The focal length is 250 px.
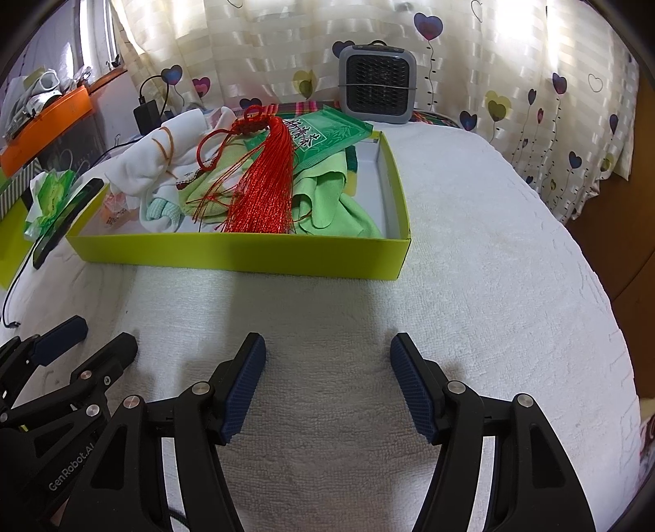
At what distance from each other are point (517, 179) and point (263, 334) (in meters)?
0.340

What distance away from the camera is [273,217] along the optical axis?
0.451 ft

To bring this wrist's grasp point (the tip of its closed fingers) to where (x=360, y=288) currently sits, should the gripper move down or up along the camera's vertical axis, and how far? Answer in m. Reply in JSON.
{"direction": "up", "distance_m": 0.029}

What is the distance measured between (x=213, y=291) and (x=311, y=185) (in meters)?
0.086

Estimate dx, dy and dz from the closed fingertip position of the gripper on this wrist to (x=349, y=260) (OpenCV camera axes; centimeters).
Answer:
(1.1, -4.3, 0.1)

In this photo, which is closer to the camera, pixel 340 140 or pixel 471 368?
pixel 471 368

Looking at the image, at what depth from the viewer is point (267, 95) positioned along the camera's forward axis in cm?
41.0

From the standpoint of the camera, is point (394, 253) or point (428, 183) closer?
point (394, 253)

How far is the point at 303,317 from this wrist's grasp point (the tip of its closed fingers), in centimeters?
1.9

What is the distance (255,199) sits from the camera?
13.9 centimetres

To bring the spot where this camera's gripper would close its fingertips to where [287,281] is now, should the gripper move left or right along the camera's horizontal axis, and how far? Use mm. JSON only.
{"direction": "left", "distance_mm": 23}

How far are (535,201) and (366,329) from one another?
26.8cm

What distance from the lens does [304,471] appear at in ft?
0.273

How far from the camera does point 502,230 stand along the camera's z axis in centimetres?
17.5

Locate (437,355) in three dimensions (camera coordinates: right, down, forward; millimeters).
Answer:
(57, 41, 115)

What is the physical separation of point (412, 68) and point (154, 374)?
1.468 feet

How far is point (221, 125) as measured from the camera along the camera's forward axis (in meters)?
0.151

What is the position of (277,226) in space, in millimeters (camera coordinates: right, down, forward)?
(-27, -27, 138)

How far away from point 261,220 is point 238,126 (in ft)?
0.298

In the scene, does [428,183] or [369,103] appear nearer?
[428,183]

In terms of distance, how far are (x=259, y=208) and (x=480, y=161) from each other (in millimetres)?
285

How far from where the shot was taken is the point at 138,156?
11.7 centimetres

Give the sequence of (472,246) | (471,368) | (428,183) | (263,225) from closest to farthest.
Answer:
1. (471,368)
2. (263,225)
3. (472,246)
4. (428,183)

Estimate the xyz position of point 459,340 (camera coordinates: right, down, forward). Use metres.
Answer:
(0.072, 0.036, 0.119)

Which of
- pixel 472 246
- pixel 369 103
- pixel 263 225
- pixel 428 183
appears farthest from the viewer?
pixel 369 103

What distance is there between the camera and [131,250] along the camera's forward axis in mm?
137

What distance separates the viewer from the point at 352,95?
31.2cm
